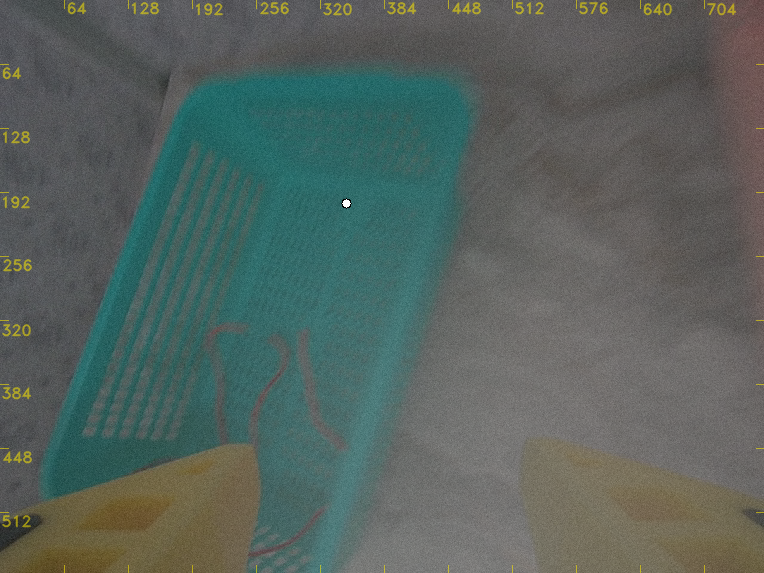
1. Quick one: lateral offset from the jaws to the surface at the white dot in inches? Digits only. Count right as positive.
-1.3
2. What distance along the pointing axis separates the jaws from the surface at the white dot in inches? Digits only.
12.9
